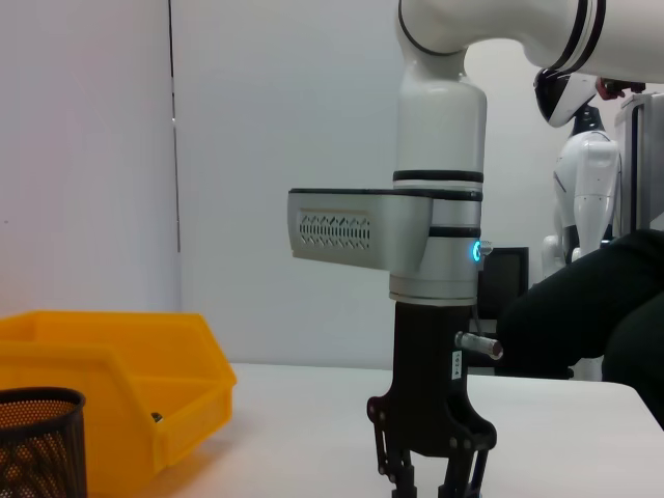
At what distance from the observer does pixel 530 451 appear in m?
0.546

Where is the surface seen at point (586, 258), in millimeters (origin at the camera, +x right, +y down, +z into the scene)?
(469, 13, 1144)

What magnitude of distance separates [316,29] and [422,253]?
537 mm

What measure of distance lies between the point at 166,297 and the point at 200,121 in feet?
0.812

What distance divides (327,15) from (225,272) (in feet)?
1.210

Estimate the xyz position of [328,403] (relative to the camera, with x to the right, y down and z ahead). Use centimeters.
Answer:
(0.3, 16.6, 69.1)

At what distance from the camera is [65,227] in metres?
0.677

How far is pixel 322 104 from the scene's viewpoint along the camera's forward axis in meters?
0.828

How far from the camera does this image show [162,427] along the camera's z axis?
0.451 metres

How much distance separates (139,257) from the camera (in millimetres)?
813

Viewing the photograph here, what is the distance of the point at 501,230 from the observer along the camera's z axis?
251.7 cm

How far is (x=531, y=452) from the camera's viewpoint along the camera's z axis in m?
0.546

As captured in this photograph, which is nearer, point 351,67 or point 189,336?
point 189,336

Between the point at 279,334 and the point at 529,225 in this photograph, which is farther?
the point at 529,225

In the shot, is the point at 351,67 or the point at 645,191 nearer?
the point at 351,67

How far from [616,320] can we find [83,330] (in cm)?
85.7

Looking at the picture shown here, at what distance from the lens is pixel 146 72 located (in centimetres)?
82.1

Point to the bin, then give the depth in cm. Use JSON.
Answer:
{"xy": [105, 385], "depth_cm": 45.6}
